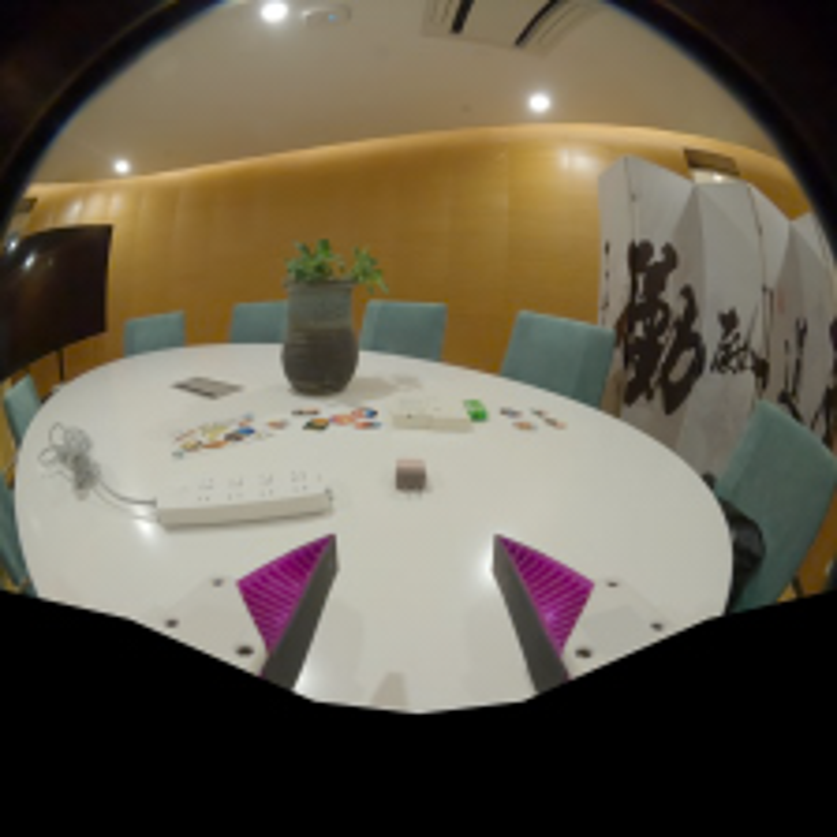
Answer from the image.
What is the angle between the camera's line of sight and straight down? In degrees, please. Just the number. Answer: 69
